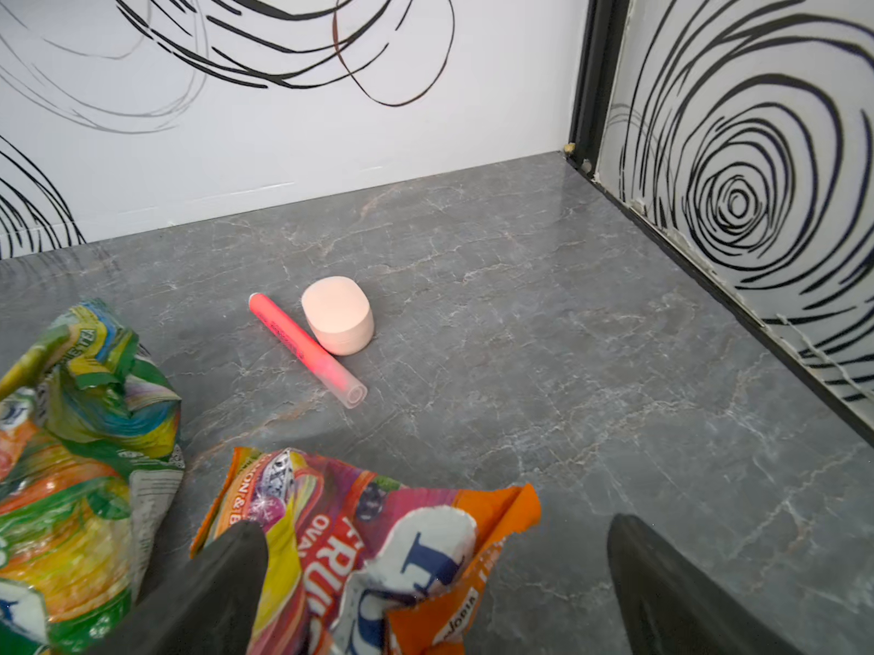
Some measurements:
Q1. Estimate the left/right move needed to align the gripper with the packet located at (70, 467). Use m. Round it.
A1. left: 0.15 meters

Q2. How much does the wrist need to advance for the fingertips to be even with the packet located at (70, 467) in m? Round it.
A2. approximately 0.04 meters

